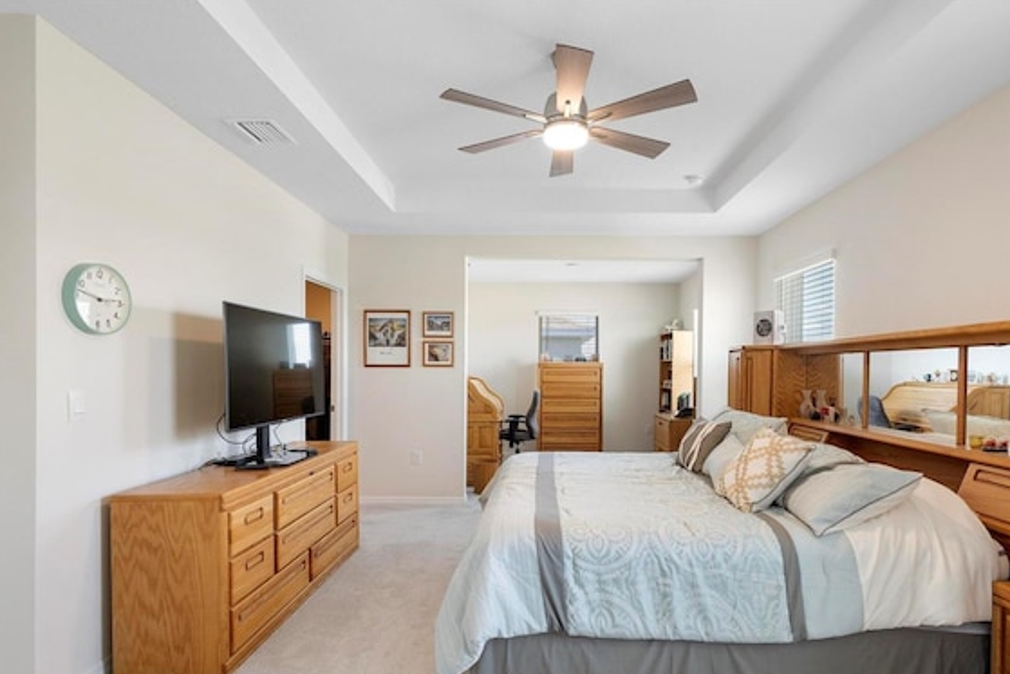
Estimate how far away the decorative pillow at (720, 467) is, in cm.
271.5
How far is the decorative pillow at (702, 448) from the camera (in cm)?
296.3
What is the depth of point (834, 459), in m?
2.17
